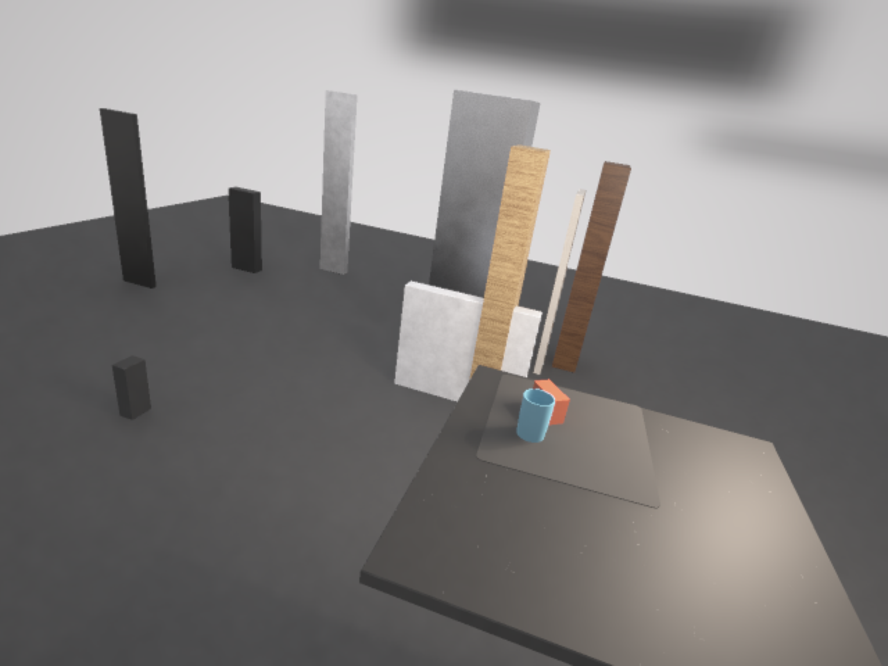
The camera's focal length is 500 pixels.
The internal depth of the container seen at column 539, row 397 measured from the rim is 9.1 cm.
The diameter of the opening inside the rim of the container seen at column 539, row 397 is 6.1 cm.
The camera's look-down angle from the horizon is 25°.
